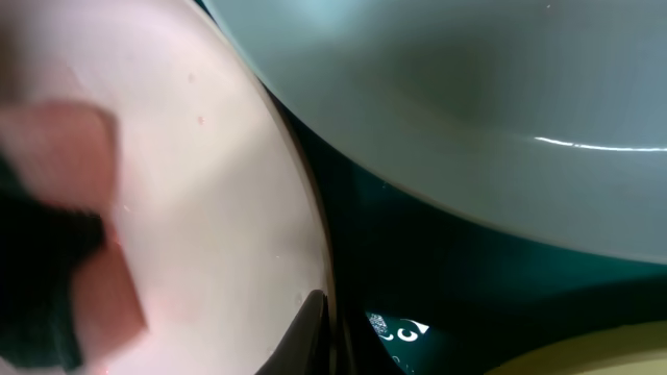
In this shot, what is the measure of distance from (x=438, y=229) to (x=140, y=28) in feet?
0.36

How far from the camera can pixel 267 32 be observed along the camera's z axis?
0.272 feet

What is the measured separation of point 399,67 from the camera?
0.08 meters

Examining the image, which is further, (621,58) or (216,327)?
(216,327)

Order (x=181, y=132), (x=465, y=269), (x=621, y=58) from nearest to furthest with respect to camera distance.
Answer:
(x=621, y=58) → (x=465, y=269) → (x=181, y=132)

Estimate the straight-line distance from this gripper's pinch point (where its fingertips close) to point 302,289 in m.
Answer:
0.01

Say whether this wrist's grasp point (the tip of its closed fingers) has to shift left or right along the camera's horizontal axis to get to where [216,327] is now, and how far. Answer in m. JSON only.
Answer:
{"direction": "left", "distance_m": 0.040}

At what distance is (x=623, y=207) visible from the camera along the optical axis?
0.06 meters

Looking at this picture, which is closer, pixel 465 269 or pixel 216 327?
pixel 465 269

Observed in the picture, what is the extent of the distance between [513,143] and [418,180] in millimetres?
22

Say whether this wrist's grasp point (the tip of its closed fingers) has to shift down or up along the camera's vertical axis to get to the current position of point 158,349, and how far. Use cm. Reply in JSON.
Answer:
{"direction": "down", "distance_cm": 2.9}

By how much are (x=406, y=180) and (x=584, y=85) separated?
0.04m

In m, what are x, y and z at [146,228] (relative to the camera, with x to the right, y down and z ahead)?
(-0.067, 0.016, 0.123)

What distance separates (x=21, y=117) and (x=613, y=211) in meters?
0.18

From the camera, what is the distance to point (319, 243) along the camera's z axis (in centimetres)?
9.7

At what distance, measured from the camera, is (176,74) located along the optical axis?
10.7 cm

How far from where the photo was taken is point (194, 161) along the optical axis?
110 mm

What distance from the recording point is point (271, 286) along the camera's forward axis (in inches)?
4.24

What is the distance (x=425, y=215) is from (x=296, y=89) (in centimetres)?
4.6

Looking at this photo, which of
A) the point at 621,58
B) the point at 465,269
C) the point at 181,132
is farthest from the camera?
the point at 181,132

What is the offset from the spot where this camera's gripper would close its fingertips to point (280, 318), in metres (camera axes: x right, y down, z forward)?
(-0.016, 0.008, 0.013)

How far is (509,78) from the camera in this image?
2.86 inches

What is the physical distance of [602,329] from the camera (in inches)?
2.89

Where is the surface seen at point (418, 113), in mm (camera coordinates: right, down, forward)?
(21, -17, 81)

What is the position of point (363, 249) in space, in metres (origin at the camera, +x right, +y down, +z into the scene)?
(0.009, 0.018, 0.096)

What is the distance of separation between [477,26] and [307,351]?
7.5 cm

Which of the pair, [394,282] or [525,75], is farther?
[394,282]
